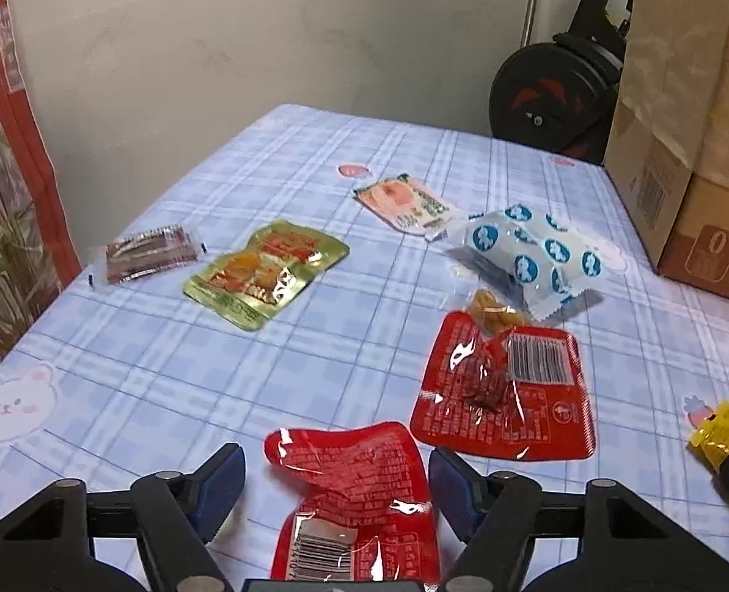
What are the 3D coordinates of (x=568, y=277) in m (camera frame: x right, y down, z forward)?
(0.108, -0.012, 0.227)

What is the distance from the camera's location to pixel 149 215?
29.0 cm

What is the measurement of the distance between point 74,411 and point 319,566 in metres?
0.126

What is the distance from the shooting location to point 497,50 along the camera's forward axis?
4.085 feet

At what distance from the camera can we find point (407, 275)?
24.7 centimetres

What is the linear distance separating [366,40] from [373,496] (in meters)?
1.102

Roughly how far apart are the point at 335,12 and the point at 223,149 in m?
0.745

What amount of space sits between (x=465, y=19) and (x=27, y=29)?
108.0 cm

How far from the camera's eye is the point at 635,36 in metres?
0.299

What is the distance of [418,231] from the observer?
0.916 feet

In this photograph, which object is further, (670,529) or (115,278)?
(115,278)

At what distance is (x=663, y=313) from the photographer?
0.785 ft

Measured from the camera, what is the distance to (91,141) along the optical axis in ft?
2.466

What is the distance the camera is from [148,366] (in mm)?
189

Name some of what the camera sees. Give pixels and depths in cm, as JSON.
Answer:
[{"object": "red pouch", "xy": [354, 500], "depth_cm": 13.6}, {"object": "yellow packet", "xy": [727, 439], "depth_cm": 15.7}]

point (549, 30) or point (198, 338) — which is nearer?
point (198, 338)

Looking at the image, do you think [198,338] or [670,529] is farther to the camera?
[198,338]

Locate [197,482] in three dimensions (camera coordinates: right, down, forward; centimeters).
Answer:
(-3.9, 4.3, 9.7)
